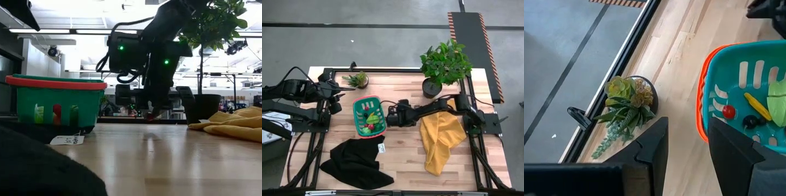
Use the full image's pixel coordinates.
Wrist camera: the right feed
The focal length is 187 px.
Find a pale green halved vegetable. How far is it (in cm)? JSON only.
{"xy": [784, 101], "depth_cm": 29.9}
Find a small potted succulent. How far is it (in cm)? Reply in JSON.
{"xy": [627, 98], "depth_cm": 32.4}
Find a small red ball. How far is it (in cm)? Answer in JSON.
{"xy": [729, 111], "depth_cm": 33.9}
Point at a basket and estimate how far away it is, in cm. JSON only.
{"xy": [715, 75], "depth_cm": 32.6}
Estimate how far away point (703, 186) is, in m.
0.323
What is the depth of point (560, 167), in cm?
3.4
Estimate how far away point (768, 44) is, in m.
0.279
